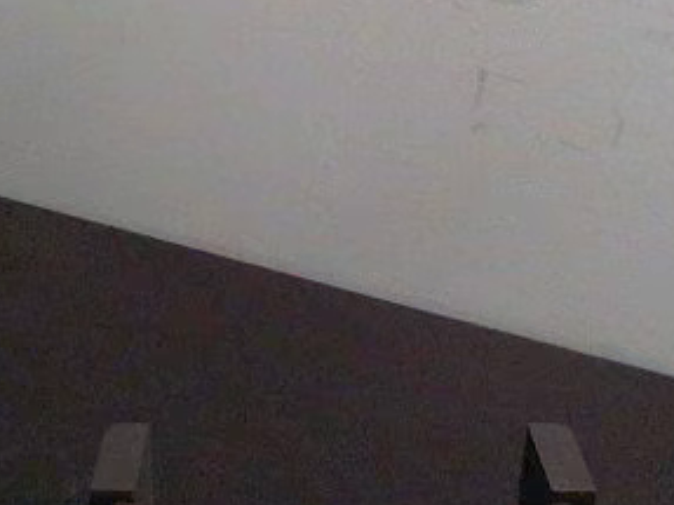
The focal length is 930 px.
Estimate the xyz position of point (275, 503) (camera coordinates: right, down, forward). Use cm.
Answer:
(-2.0, 8.1, 30.9)

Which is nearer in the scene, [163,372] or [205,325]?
[163,372]

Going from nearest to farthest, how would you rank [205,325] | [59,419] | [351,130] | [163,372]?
1. [59,419]
2. [163,372]
3. [205,325]
4. [351,130]

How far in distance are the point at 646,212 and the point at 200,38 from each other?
20.8cm

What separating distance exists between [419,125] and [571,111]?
0.064 meters

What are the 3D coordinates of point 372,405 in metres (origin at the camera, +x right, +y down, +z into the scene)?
(0.013, 0.058, 0.363)

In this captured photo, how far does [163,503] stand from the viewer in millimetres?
294

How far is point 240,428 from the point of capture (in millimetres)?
331

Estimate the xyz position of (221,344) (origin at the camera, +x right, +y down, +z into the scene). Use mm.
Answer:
(-45, 35, 365)

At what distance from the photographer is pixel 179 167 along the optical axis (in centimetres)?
40.9

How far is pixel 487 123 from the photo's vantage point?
0.394 metres

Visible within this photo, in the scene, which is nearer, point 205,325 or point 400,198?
point 205,325

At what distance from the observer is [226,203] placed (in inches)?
16.39

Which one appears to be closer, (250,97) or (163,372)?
(163,372)

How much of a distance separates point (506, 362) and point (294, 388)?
4.13 inches

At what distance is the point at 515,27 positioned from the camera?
37.4 centimetres

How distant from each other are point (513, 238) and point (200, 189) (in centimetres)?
14.2

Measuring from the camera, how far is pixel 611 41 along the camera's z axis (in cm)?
37.6

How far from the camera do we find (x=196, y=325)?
0.370 meters

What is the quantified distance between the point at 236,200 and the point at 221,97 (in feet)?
0.161

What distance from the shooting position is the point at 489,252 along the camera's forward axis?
423 millimetres

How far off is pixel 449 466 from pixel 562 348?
0.110 meters

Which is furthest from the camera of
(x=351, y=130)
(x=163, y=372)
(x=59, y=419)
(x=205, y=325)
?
(x=351, y=130)
